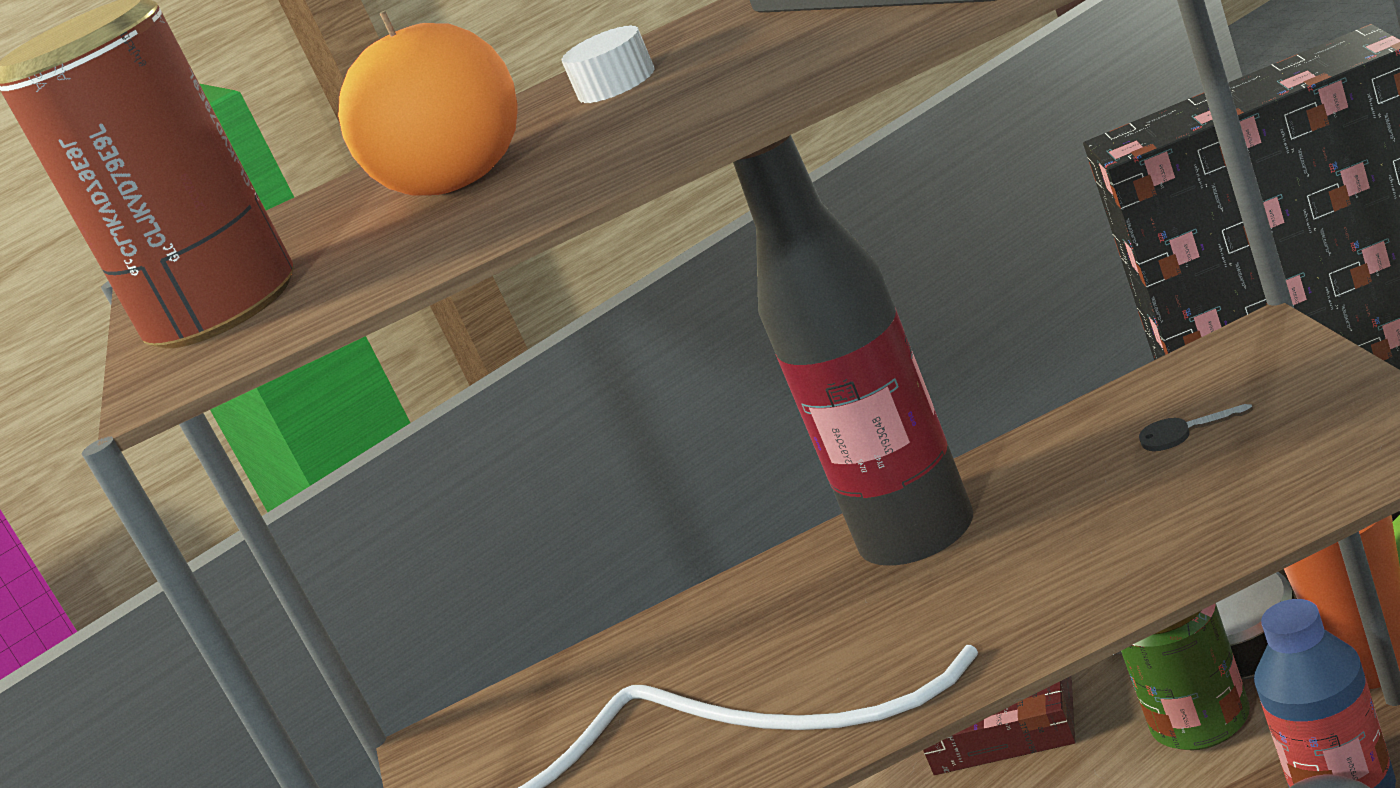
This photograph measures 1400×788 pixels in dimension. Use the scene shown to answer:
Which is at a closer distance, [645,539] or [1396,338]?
[1396,338]

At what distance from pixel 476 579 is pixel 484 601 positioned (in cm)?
1.9

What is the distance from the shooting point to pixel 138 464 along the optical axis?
347.9 cm

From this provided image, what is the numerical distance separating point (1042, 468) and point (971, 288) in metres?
0.70

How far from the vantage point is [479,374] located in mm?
3643

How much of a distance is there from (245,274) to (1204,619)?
632 millimetres

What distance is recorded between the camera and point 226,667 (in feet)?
2.44

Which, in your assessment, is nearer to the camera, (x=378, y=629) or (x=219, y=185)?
(x=219, y=185)

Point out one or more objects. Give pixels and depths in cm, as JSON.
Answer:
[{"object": "bottle", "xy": [850, 368], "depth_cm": 91.4}]

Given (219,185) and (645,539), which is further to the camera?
(645,539)

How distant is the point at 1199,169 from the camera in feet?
3.92

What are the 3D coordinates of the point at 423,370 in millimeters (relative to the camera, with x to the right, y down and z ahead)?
(-509, -43, 3687)

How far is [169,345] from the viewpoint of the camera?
772mm

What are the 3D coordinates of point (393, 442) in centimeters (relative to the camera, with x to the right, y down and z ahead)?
(-22.1, 3.5, 144.6)

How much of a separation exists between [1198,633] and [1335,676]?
0.11m

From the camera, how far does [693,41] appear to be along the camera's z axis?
87.4 cm

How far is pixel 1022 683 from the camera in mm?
844

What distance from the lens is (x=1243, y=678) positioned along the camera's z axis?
4.020 feet
